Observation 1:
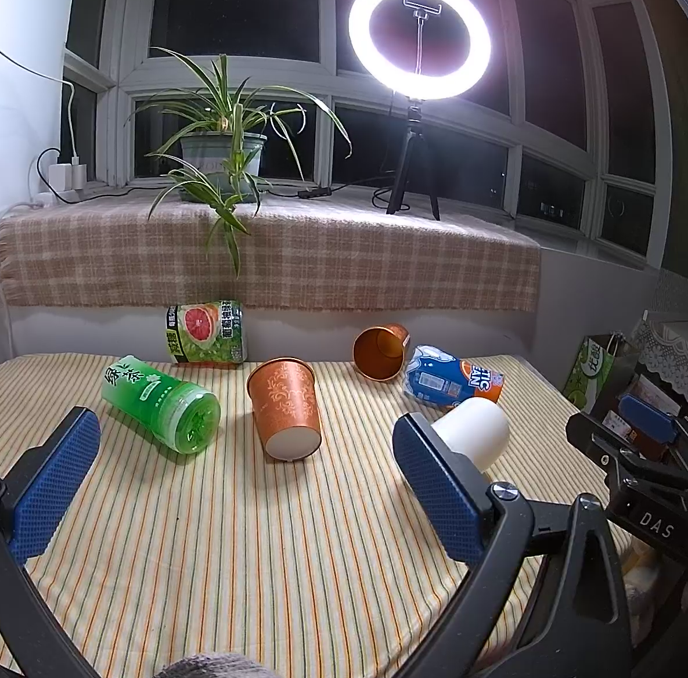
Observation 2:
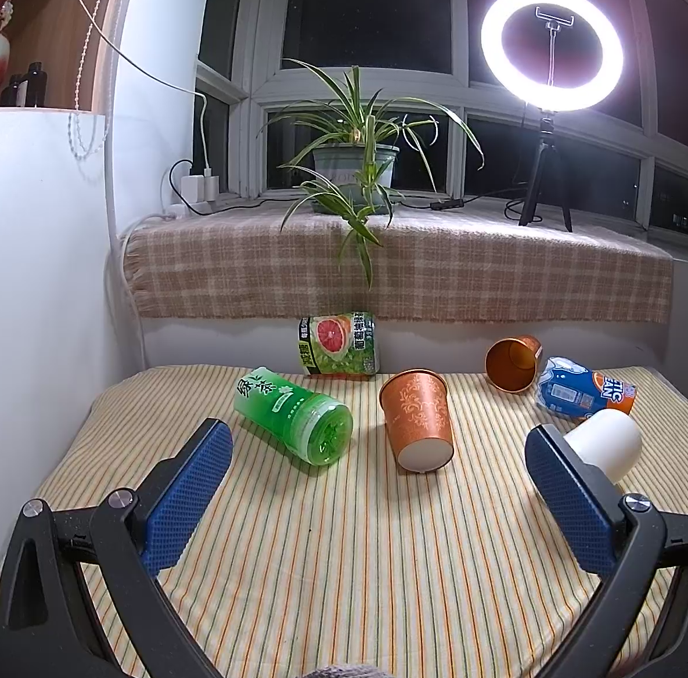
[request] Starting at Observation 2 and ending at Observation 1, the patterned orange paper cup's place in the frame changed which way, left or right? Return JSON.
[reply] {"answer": "left"}
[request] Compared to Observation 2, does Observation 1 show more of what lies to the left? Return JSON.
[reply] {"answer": "no"}
